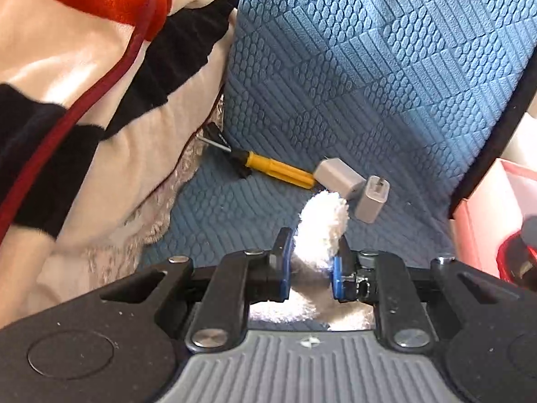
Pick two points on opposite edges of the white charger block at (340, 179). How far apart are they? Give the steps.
Actual span ≈ 6.0 cm
Edge pixels: (319, 163), (357, 192)
Apparent span = √((357 − 319)² + (192 − 163)²) = 48 px
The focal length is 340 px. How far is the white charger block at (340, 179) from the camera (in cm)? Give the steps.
Depth = focal length × actual span / apparent span = 340 × 6.0 / 48 = 42.5 cm
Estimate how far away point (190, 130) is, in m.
0.367
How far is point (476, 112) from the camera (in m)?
0.401
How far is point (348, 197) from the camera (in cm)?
43.1
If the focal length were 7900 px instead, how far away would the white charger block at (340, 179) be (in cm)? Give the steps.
Depth = focal length × actual span / apparent span = 7900 × 6.0 / 48 = 987.5 cm
